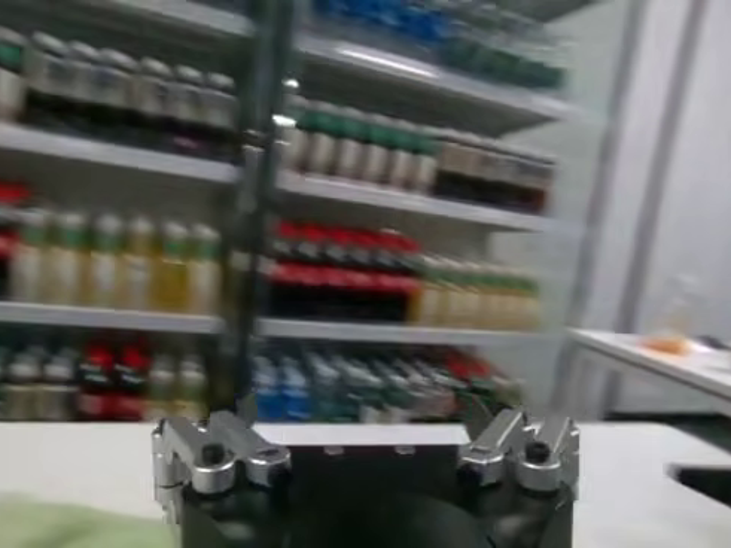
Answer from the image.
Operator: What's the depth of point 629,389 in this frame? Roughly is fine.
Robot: 2.6 m.
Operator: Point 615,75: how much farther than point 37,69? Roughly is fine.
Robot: 0.5 m.
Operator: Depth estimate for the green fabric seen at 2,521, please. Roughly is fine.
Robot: 0.3 m.
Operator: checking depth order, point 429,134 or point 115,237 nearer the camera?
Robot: Point 115,237.
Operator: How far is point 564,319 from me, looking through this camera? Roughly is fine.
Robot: 1.5 m.
